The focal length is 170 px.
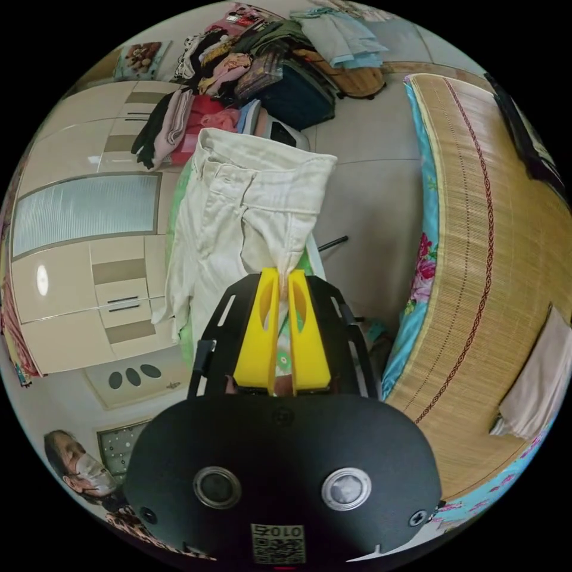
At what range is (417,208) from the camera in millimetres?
664

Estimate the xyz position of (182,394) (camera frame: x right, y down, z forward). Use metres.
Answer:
(-1.623, 1.599, 2.014)

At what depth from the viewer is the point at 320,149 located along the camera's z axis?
99.6 cm

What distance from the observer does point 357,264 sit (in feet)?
3.321

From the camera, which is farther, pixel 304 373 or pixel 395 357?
pixel 395 357

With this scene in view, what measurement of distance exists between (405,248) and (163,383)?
3148 mm

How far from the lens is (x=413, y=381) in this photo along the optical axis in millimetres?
361

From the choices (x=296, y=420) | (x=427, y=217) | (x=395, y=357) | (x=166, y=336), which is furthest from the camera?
(x=166, y=336)

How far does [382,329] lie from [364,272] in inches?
14.74

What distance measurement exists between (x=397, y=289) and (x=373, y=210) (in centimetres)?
49.6

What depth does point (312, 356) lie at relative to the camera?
0.068m

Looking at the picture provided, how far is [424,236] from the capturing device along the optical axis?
0.323 meters

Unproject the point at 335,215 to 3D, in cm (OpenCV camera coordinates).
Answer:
(33.9, -52.5, 106.1)

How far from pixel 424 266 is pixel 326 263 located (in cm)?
86.6

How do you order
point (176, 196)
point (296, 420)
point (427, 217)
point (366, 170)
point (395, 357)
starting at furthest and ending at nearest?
point (366, 170), point (176, 196), point (395, 357), point (427, 217), point (296, 420)

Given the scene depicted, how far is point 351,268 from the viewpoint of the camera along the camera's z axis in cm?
104.9

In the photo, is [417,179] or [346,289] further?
[346,289]

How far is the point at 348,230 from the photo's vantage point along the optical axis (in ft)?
3.332

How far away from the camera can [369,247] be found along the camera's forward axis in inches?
36.70

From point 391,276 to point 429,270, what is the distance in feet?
2.012

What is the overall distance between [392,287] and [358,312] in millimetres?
289

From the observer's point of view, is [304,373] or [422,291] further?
[422,291]

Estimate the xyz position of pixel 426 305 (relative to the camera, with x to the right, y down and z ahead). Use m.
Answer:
(0.349, 0.034, 0.328)
